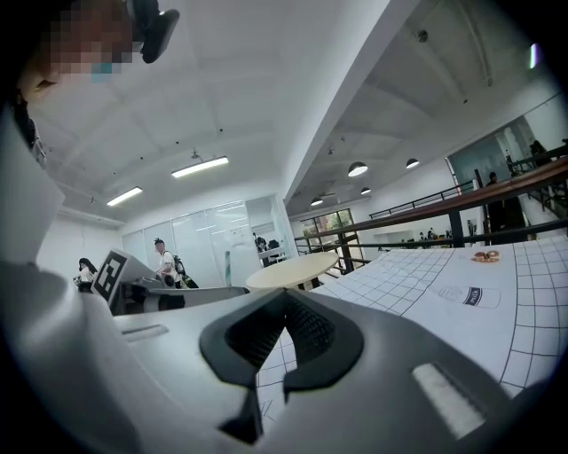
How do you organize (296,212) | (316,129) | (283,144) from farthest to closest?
(296,212) → (283,144) → (316,129)

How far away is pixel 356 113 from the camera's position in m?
2.52

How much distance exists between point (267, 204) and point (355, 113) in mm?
3495

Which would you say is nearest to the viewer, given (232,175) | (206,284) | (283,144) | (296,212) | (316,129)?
(316,129)

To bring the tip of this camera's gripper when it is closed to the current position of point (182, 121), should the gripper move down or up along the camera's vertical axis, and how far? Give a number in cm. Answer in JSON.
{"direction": "up", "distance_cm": 210.9}

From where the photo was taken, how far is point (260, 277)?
1259mm

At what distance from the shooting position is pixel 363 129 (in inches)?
121.28

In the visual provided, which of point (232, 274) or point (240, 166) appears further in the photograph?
point (240, 166)

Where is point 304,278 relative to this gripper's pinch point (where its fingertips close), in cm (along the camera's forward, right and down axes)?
(81.1, 14.0, 33.6)

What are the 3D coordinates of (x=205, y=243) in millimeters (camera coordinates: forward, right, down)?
(3214, -2127, 495)

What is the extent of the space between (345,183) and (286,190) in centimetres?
397.1

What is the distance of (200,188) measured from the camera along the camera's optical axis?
3.35 metres

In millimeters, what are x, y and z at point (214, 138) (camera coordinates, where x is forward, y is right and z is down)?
(2565, -1652, -1978)

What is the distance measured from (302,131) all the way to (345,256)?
6.106 feet

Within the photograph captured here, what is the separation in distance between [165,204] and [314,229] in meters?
6.00

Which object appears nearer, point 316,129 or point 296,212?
point 316,129

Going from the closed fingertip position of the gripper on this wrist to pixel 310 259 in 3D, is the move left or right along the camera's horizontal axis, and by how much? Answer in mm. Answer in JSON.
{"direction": "right", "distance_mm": 272}

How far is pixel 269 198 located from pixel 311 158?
2.04 metres

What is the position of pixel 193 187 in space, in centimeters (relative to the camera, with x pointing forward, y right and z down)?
(331.6, -265.7, -106.1)

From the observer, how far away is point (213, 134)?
96.77 inches

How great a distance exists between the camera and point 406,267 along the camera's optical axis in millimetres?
494

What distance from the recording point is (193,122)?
2.00 metres

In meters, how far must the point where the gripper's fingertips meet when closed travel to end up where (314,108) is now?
1.85

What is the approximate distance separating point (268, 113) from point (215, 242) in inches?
131.12

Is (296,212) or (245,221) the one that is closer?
(245,221)

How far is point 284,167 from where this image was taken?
3.06 m

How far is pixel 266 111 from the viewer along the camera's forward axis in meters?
2.32
